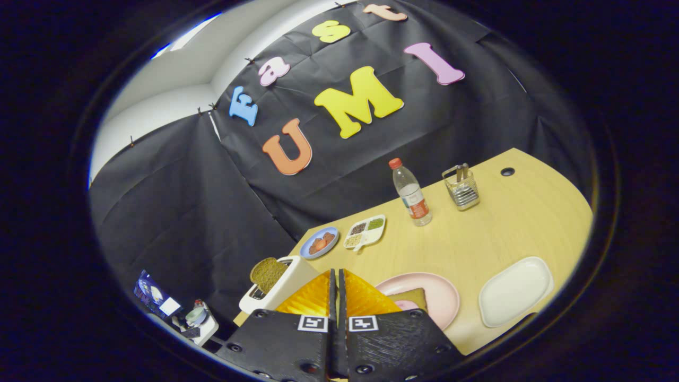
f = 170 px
Give me the range from the camera to the pink plate at <437, 297>. Report lengths in cm. Reply in plain English.
=> Roughly 21.9cm from the viewpoint.
Give me the range from the camera to the spot at <216, 235>. Report lengths in cm. Reply in plain English.
=> Around 80.4cm.
Which of the white toaster at <276, 294> and the spot at <219, 232> is at the greater distance from the camera? Reply in plain English.
=> Probably the spot at <219, 232>.
Is the spot at <212, 155> further away from the camera than the spot at <347, 70>? True or false?
=> True
What's the camera depth reading for the spot at <391, 216> (cm)? Reply in plain English.
=> 65.1cm from the camera.
Determine whether the spot at <410, 181> is positioned at a distance of less than 60cm from the camera. True or false?
=> True
